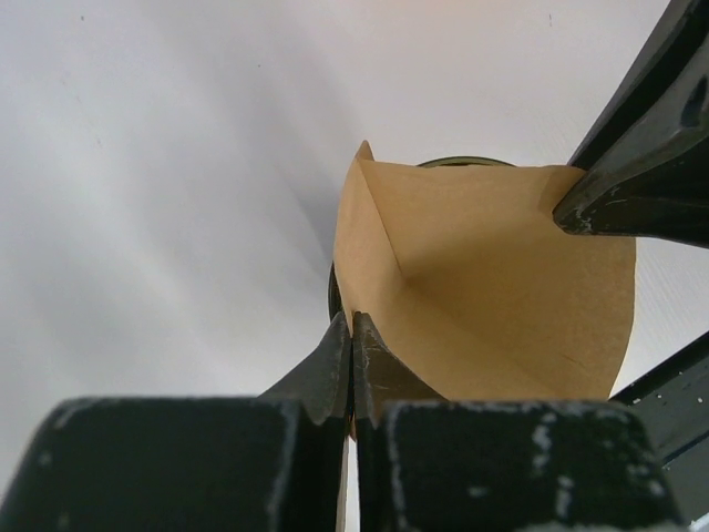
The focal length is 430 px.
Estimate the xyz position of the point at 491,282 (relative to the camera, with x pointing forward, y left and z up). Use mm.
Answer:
(179, -55, -5)

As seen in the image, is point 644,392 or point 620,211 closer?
point 620,211

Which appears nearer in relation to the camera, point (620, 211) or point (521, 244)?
point (620, 211)

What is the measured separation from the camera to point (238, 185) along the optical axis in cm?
36.2

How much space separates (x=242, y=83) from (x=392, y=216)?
0.268m

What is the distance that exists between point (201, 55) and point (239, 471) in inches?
15.78

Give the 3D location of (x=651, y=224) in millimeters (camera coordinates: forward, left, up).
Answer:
(129, -89, 14)

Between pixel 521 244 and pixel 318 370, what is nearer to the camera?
pixel 318 370

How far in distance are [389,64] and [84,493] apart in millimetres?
391

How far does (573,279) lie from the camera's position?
0.164 m

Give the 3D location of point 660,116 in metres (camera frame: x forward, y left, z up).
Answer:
(0.101, -0.071, 0.036)

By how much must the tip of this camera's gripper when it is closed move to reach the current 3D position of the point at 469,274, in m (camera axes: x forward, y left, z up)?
(0.031, -0.048, 0.016)

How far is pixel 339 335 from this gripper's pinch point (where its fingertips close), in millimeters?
31

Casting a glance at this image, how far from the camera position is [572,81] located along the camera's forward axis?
0.376 metres

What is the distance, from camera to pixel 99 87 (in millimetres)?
355

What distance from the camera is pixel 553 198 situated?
0.146m

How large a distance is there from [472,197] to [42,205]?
1.194 ft

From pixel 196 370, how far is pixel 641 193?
33.9cm

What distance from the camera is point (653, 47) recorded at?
109 millimetres

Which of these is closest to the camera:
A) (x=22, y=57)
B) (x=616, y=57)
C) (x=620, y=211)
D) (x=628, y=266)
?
(x=620, y=211)

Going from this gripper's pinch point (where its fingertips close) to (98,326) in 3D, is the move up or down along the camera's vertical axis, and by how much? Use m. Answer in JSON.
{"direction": "down", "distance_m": 0.029}

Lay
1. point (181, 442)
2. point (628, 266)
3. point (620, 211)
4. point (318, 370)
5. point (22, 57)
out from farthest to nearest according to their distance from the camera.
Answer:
point (22, 57) → point (628, 266) → point (620, 211) → point (318, 370) → point (181, 442)

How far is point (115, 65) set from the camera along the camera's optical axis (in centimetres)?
35.6

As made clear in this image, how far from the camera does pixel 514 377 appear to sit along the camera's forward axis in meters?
0.172

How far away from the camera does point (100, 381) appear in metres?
0.356

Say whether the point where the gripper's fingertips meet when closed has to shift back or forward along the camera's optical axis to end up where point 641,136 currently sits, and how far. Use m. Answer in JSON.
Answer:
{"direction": "back", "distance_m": 0.041}

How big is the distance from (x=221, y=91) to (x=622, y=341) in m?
0.342
